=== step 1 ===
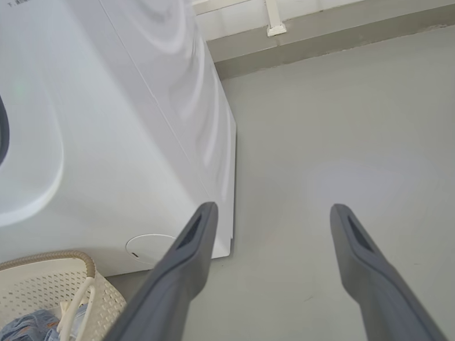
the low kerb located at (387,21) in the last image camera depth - 814 mm
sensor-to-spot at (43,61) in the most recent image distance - 265 mm
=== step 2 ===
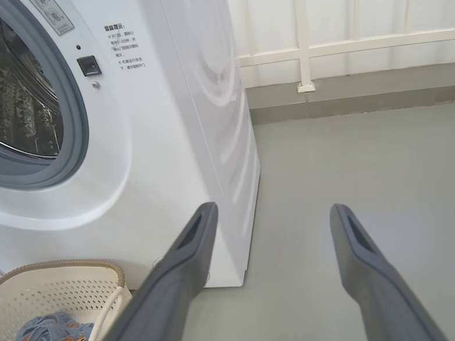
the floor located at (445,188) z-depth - 611 mm
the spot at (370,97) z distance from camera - 934 mm
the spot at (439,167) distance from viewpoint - 669 mm
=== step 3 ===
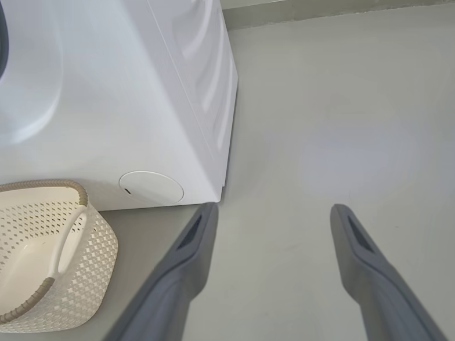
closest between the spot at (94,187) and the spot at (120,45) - the spot at (120,45)
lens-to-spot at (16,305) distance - 533 mm
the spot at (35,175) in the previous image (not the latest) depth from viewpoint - 469 mm
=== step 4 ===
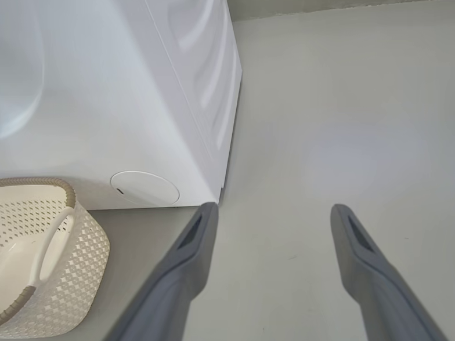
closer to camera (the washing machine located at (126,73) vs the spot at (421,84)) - the washing machine located at (126,73)
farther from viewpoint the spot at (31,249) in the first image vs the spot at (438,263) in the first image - the spot at (31,249) in the first image
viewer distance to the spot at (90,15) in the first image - 254 mm
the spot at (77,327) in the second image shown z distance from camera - 571 mm
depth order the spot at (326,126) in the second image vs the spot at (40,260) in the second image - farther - the spot at (326,126) in the second image
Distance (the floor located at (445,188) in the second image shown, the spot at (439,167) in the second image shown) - 84 mm
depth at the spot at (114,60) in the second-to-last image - 309 mm
